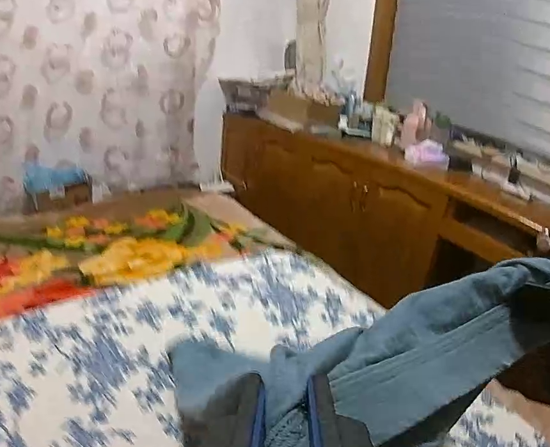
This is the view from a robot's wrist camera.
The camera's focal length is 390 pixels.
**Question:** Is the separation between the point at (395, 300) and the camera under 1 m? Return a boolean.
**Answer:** False

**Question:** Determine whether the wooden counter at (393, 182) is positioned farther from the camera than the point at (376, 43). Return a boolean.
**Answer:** False

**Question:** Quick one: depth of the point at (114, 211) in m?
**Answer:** Roughly 1.34 m

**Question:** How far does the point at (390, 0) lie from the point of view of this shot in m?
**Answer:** Roughly 1.74 m

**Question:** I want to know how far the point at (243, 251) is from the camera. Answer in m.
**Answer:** Roughly 1.13 m

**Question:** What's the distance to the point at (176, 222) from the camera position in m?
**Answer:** Roughly 1.30 m

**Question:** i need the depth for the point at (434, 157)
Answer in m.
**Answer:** Roughly 1.43 m

